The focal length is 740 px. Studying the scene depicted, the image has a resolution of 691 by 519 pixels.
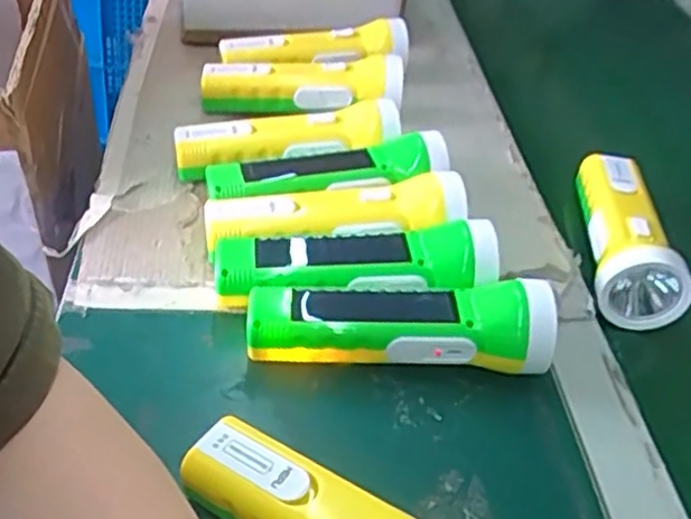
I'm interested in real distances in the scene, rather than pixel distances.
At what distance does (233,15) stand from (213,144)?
24.6cm

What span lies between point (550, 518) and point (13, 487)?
0.249m

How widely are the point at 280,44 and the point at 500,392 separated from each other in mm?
394

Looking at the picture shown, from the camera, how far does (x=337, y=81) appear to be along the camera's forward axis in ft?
2.054

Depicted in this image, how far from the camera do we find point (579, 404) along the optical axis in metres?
0.437

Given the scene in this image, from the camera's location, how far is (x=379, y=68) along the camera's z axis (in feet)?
2.044

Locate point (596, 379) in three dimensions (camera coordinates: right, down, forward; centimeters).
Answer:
(14.6, 7.1, 45.3)

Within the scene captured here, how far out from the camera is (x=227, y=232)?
459mm

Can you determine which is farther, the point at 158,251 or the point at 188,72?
the point at 188,72

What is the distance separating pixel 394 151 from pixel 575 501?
25.9 centimetres

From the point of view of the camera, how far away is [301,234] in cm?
46.0

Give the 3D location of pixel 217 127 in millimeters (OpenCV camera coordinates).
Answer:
(-96, -98, 556)

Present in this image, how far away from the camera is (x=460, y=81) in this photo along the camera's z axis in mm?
735

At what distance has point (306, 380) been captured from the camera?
41.9cm

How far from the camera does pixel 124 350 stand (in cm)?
42.1

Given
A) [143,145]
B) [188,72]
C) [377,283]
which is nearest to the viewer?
[377,283]

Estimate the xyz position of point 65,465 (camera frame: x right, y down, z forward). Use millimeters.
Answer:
(-103, 76, 260)

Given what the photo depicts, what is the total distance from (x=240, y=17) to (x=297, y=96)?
0.511 feet

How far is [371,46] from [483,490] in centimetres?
42.4

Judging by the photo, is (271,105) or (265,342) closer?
(265,342)

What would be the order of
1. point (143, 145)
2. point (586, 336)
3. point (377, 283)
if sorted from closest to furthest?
point (377, 283), point (586, 336), point (143, 145)

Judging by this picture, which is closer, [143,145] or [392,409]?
[392,409]

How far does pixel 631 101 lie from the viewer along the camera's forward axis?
3.432ft
